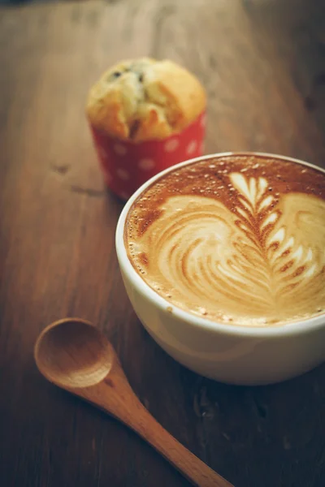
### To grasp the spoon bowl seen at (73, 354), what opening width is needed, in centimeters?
~3.3 centimeters

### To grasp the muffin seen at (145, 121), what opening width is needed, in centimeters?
~6.2 centimeters

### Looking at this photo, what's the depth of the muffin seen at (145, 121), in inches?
~13.5 inches

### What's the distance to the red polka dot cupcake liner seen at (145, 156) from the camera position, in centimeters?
~35.0 centimeters

